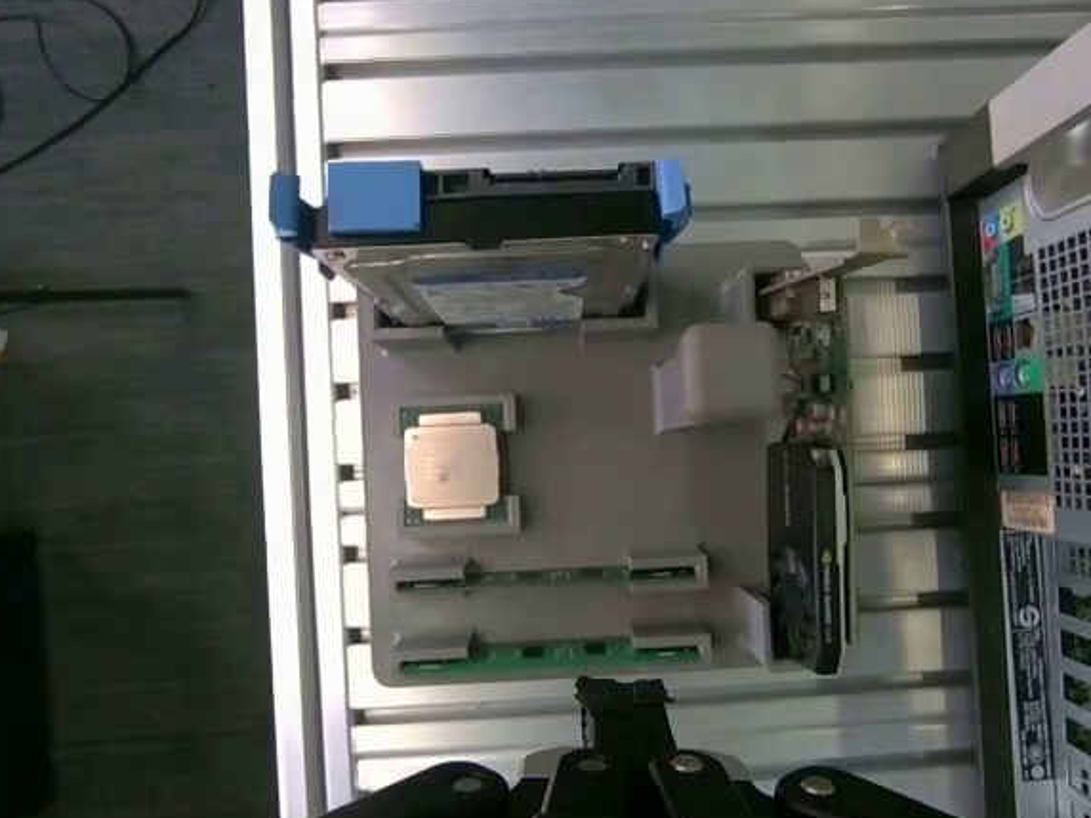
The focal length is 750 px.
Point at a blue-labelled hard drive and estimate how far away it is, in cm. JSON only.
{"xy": [475, 248], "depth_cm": 21.6}
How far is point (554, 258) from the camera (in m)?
0.231
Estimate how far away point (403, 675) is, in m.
0.335
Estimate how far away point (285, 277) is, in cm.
37.0
